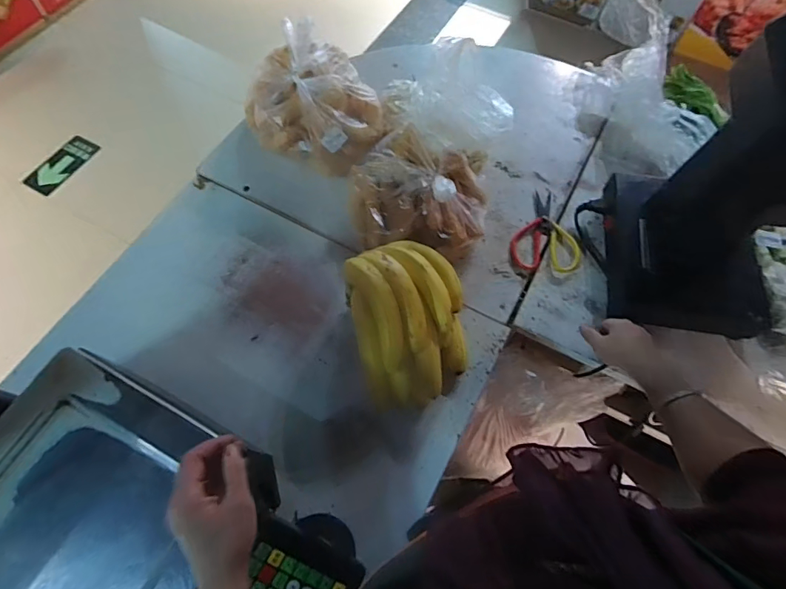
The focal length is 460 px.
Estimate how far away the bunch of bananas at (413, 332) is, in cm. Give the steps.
Edge pixels: (404, 240), (404, 405)
Actual span parallel to the image plane ≈ 24.3 cm
Apparent span = 405 − 240 = 165 px
Depth = focal length × actual span ÷ apparent span = 460 × 24.3 ÷ 165 = 67.7 cm
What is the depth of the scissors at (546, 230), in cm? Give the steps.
Edge pixels: (535, 191), (535, 272)
Actual span parallel to the image plane ≈ 14.7 cm
Apparent span = 272 − 191 = 81 px
Depth = focal length × actual span ÷ apparent span = 460 × 14.7 ÷ 81 = 83.5 cm
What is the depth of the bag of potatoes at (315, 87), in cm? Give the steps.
Edge pixels: (259, 69), (384, 132)
Actual span parallel to the image plane ≈ 25.6 cm
Apparent span = √((384 − 259)² + (132 − 69)²) = 140 px
Depth = focal length × actual span ÷ apparent span = 460 × 25.6 ÷ 140 = 84.1 cm
